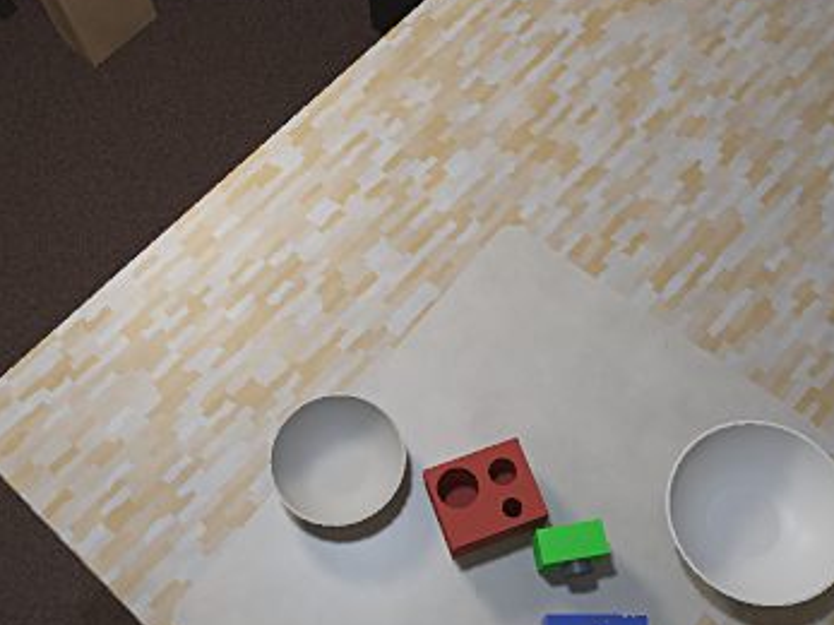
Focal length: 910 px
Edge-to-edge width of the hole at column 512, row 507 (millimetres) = 19
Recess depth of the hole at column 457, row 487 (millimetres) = 47
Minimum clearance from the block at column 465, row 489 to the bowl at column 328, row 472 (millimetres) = 19
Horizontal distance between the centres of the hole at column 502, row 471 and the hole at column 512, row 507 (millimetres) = 36
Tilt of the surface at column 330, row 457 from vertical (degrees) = 90
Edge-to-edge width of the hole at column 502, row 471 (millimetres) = 27
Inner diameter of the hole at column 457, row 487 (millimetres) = 40
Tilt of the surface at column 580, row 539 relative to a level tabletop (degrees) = 0
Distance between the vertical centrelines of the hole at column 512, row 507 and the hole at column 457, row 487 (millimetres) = 54
